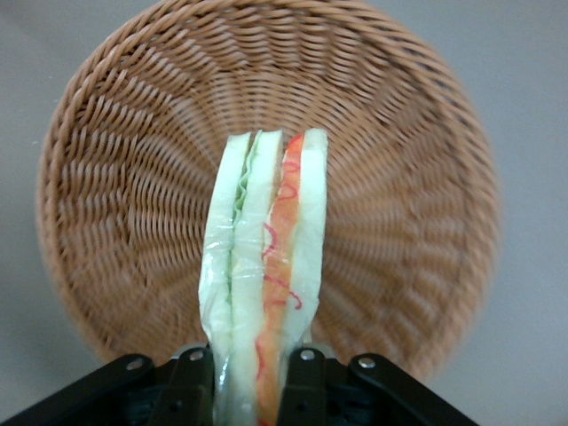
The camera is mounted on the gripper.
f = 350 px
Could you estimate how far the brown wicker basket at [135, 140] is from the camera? Approx. 9.9 in.
